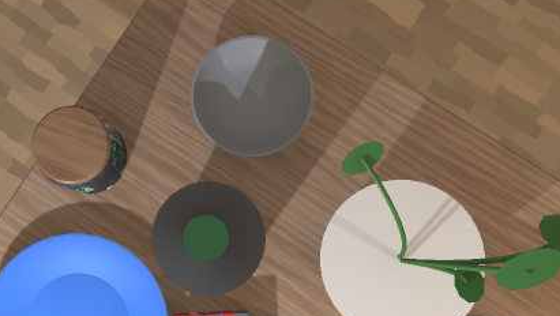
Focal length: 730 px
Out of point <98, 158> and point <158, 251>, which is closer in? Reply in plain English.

Of point <98, 158> and point <158, 251>, the one in front from the camera's view is point <158, 251>.

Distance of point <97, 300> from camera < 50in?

yes

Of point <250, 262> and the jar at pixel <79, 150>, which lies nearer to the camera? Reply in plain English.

Looking at point <250, 262> and the jar at pixel <79, 150>, what sits nearer the lens is point <250, 262>.

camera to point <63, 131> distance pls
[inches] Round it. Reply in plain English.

The z-distance from the camera to point <63, 131> is 27in.

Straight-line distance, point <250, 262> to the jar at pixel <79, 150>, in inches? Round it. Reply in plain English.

From point <250, 262> to the jar at pixel <79, 150> it is 9in.

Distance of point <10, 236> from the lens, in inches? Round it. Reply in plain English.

The camera's distance to point <10, 236> comes out to 30in.

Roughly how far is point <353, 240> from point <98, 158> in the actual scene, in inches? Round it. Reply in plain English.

As the crow flies, point <353, 240> to point <98, 158> is 10in.

